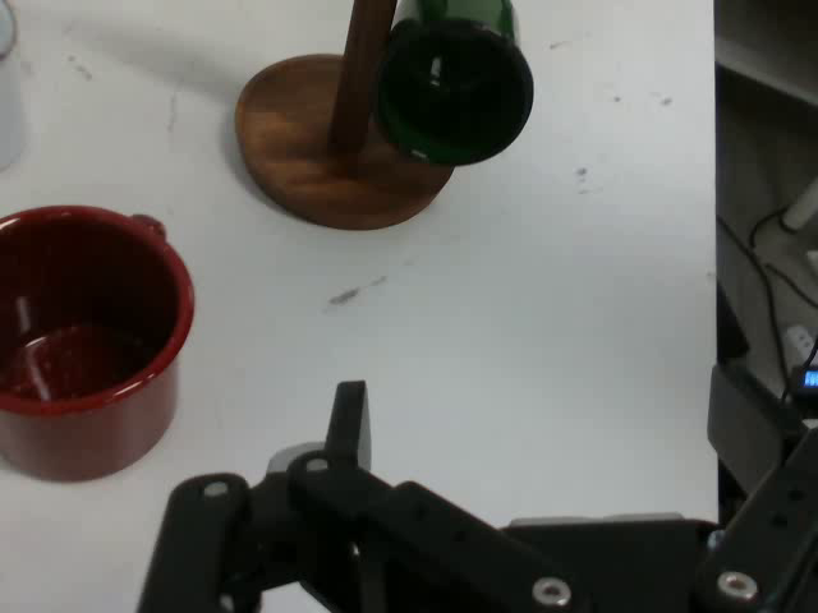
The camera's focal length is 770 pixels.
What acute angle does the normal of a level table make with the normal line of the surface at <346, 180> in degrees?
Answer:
2 degrees.
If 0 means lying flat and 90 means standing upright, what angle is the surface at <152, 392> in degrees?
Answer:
86 degrees.
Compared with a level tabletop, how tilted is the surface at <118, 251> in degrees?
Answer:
80 degrees.
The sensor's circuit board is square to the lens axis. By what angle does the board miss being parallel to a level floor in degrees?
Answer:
36 degrees.
